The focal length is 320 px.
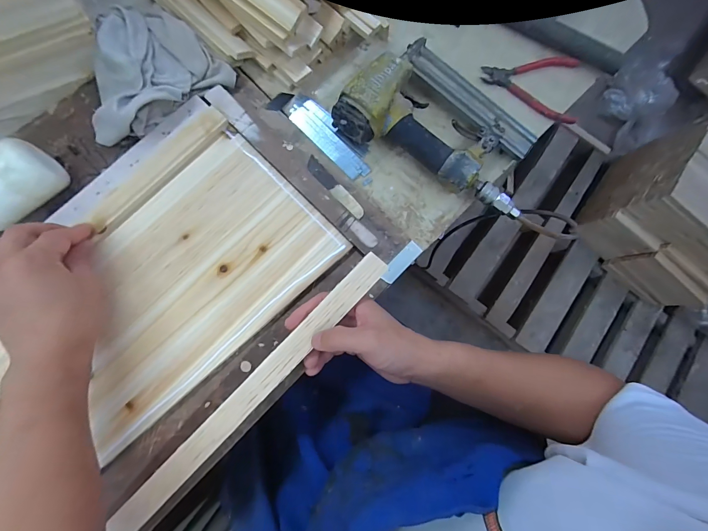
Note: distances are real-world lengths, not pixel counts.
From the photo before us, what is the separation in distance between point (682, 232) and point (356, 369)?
96.3cm

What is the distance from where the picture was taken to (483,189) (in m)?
0.406

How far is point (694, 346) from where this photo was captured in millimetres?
1067

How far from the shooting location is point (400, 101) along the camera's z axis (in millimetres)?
407

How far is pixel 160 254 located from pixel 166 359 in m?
0.119

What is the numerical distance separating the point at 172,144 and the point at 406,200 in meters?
0.298

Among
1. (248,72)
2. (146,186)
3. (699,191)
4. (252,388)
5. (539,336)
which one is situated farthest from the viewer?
(539,336)

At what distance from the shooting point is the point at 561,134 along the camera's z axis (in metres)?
1.127

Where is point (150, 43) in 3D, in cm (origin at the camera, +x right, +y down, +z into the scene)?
(-24.3, -26.6, 38.6)

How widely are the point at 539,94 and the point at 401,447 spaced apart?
1.663ft

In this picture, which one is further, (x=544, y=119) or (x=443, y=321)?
(x=443, y=321)

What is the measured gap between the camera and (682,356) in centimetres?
103.4

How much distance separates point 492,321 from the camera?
3.381ft

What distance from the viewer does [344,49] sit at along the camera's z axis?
0.450 m

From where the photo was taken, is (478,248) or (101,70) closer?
(101,70)

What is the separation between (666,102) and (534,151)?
1.713 ft

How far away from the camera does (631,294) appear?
3.508ft

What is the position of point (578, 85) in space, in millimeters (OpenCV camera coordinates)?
(329, -264, 473)

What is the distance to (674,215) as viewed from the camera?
0.824 metres

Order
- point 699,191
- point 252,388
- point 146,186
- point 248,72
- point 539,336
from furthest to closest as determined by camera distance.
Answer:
1. point 539,336
2. point 699,191
3. point 248,72
4. point 146,186
5. point 252,388

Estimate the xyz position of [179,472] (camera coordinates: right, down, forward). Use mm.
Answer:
(-173, 206, 321)

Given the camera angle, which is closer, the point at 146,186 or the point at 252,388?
the point at 252,388

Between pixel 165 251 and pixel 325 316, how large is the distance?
20.5 centimetres
